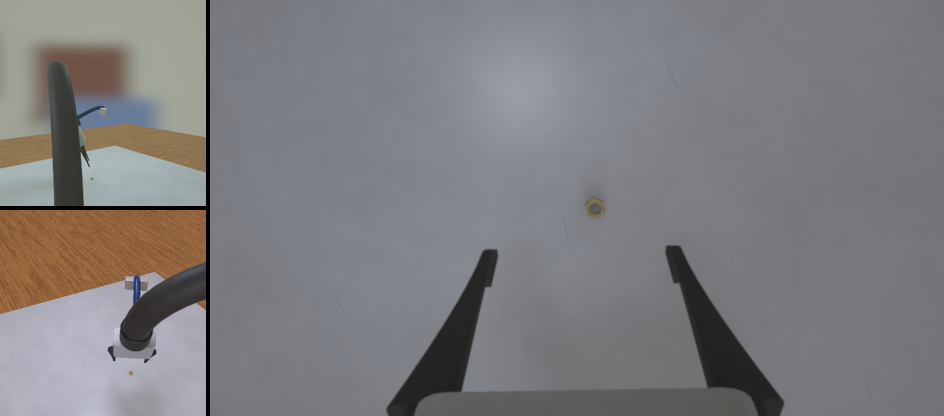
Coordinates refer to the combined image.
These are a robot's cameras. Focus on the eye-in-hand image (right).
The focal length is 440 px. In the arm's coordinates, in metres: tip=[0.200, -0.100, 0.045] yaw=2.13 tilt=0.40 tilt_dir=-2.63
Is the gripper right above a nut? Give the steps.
Nut: at (598, 213)
Going straight down, the gripper lands at: (578, 223)
Offset right in the picture ≈ 0.010 m
Offset up in the picture ≈ 0.006 m
Picture right, in the arm's axes = (cos(yaw), sin(yaw)) = (cos(2.13), sin(2.13)) = (-0.531, 0.848)
Picture up, in the arm's axes = (-sin(yaw), cos(yaw)) = (-0.848, -0.531)
Move = offset right × picture right + offset up × picture up = 0.010 × (-0.531, 0.848) + 0.006 × (-0.848, -0.531) = (-0.010, 0.005) m
Goal = tip + move = (0.200, -0.100) + (-0.010, 0.005) = (0.190, -0.095) m
Distance to move = √((-0.010)² + 0.005²) = 0.011 m
Lined up (within 0.02 m)? 0.011 < 0.02, so yes
